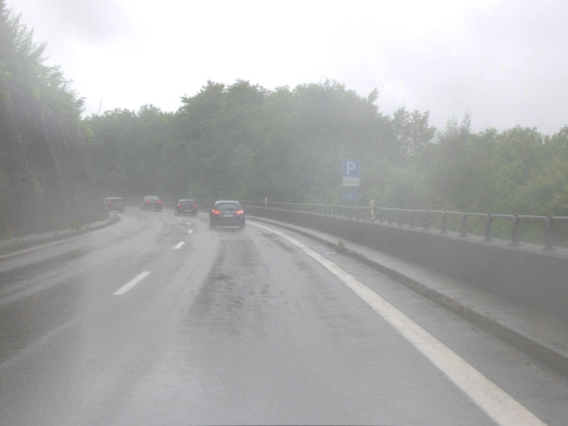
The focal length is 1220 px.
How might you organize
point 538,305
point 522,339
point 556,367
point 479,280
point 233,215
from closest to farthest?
point 556,367, point 522,339, point 538,305, point 479,280, point 233,215

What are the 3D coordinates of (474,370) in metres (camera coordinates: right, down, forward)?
(1.69, 1.39, 10.81)

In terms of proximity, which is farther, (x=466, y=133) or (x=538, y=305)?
(x=466, y=133)

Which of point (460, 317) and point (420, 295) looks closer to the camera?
point (460, 317)

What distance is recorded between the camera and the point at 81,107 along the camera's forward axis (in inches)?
2972

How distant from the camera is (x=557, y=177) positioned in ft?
248

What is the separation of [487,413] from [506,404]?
0.32 meters

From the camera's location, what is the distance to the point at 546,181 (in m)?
75.9

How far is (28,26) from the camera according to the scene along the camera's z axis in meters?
54.6

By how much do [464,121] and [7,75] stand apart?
25867mm

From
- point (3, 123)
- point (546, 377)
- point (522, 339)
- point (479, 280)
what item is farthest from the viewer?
point (3, 123)

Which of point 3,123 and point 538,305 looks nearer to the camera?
point 538,305

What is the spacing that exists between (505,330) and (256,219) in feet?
155

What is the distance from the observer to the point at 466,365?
11177 millimetres

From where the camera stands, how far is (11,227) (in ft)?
125

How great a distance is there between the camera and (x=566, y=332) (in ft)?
40.6

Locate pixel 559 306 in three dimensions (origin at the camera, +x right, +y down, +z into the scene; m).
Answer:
(3.13, 1.05, 13.83)

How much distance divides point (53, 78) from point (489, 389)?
49.1 meters

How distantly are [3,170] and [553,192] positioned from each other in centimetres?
4430

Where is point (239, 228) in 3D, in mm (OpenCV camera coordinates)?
(-2204, 765, 60200)

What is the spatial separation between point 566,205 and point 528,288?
6003 cm

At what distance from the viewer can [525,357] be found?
11478 mm

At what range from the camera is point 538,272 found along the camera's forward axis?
14.9 m
